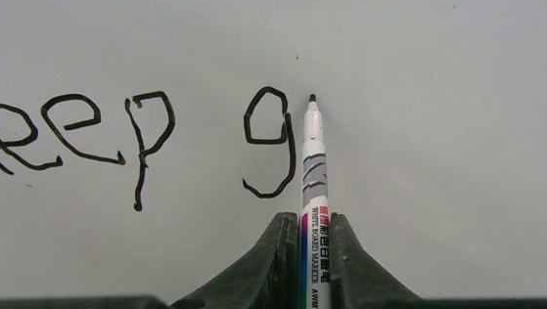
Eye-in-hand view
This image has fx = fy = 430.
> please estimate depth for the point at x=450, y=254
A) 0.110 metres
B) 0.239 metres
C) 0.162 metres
B)
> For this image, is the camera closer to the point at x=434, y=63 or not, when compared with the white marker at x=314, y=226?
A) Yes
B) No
B)
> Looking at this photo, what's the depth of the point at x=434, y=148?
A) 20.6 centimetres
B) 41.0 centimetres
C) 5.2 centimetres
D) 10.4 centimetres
A)
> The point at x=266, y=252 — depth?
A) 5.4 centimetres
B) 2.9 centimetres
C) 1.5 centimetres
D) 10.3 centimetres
D)
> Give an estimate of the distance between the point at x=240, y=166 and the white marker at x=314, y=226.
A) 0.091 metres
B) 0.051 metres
A)
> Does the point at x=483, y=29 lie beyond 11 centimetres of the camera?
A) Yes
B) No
A)
